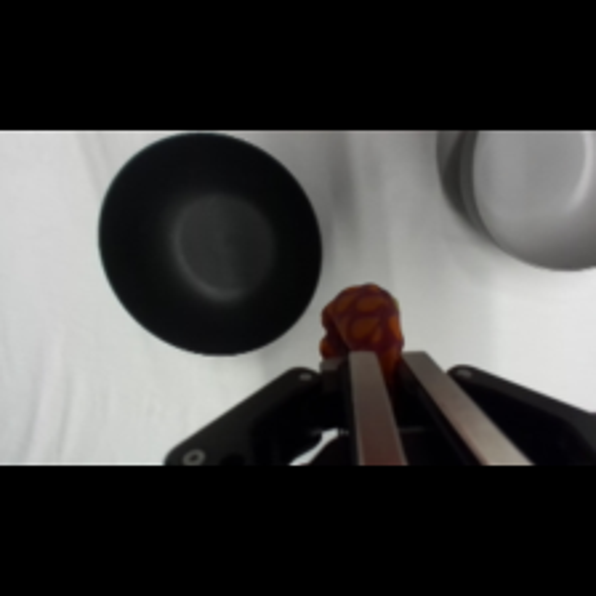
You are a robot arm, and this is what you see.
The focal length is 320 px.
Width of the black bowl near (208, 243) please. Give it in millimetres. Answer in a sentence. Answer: The estimated width of the black bowl near (208, 243) is 176 mm.
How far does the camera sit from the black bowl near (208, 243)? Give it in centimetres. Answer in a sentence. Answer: The black bowl near (208, 243) appears at a camera distance of 31.1 cm.
